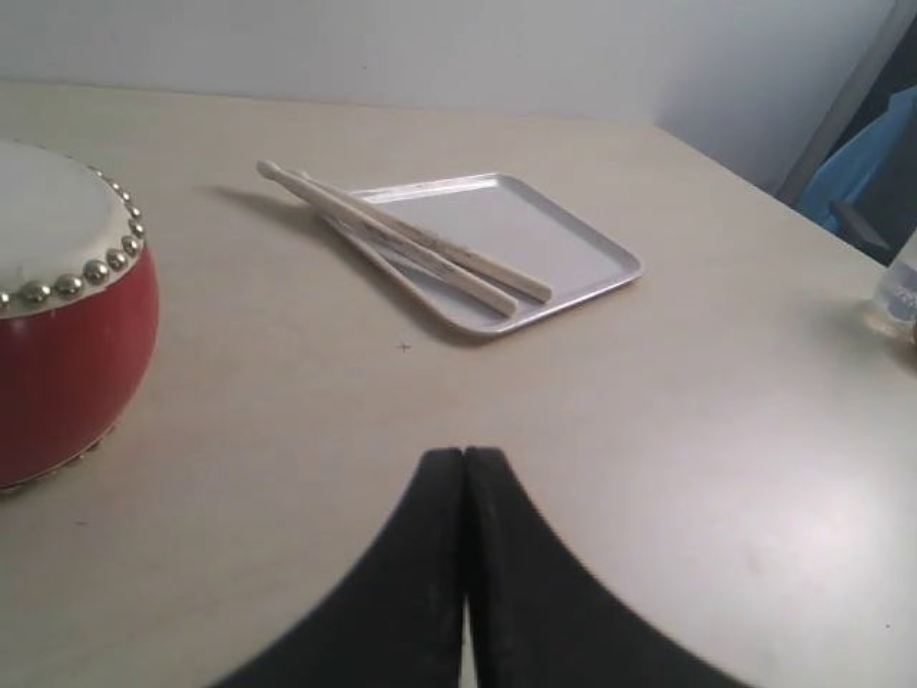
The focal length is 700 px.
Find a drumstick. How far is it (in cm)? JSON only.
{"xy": [301, 187], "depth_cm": 53.6}
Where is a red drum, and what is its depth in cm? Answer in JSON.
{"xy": [78, 278], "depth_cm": 25.6}
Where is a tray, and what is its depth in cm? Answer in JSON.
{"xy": [492, 214], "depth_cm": 65.6}
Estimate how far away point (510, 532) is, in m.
0.09
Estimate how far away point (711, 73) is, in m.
1.12
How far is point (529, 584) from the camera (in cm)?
7.6
